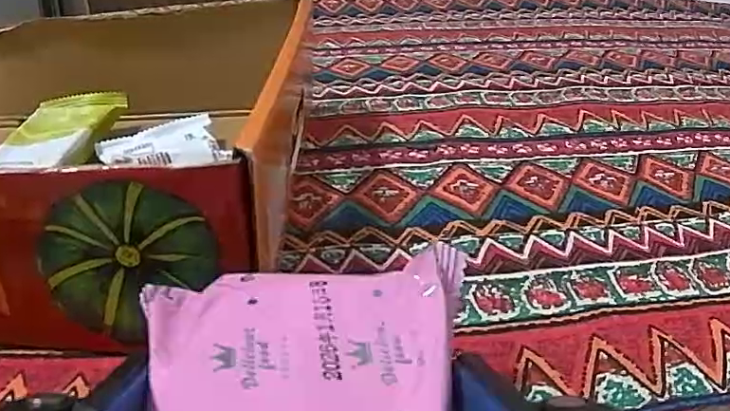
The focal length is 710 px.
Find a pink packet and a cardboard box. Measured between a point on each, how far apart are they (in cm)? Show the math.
Pink packet: pixel (296, 395), depth ≈ 11.7 cm
Cardboard box: pixel (11, 258), depth ≈ 20.6 cm
Difference across the image ≈ 9.1 cm
Depth difference = 20.6 - 11.7 = 8.9 cm
Total distance = sqrt(difference across the image^2 + depth difference^2) = sqrt(9.1^2 + 8.9^2) = 12.7 cm
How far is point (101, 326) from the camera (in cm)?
21.8
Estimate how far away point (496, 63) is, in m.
0.500
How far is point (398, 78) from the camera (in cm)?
47.5
